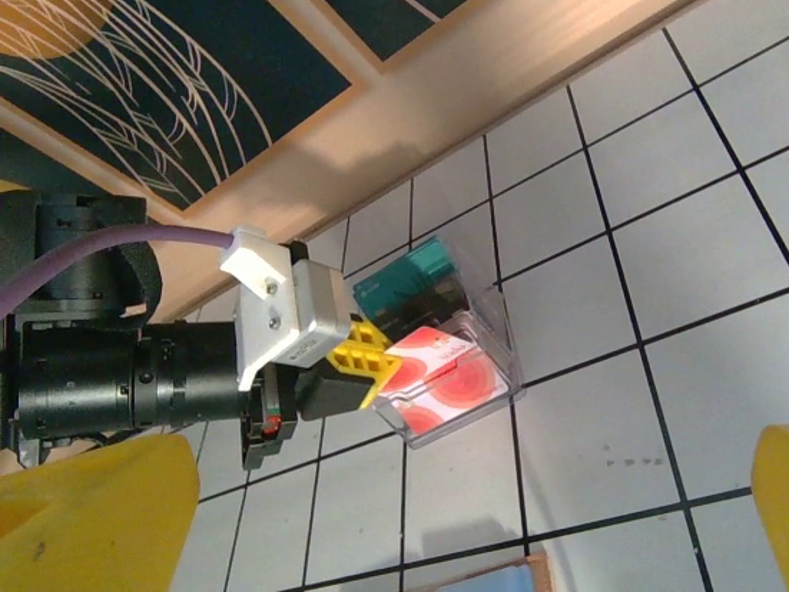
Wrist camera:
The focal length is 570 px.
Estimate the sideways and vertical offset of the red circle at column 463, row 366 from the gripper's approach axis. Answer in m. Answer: 0.001 m right, 0.176 m down
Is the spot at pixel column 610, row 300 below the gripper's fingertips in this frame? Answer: no
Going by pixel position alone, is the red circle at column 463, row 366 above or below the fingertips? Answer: above
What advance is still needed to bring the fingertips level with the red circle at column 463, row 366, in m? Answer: 0.253 m
